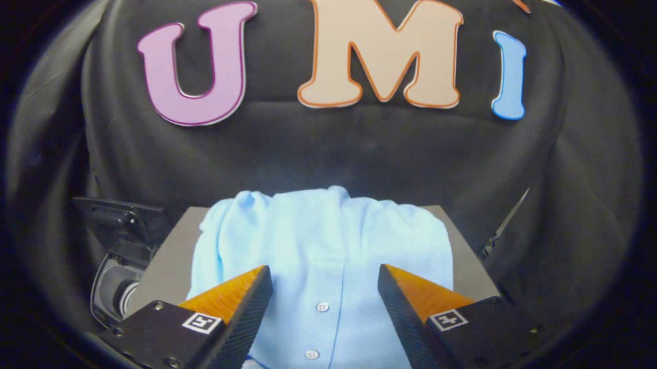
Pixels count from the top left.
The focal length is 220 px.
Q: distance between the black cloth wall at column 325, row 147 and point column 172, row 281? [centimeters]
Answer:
~35.9 cm
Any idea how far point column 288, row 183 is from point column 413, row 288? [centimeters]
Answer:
~38.2 cm
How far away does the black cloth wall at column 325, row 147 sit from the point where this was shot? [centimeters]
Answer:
~41.6 cm
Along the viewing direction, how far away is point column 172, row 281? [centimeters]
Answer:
~16.7 cm
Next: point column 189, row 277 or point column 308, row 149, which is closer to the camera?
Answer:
point column 189, row 277
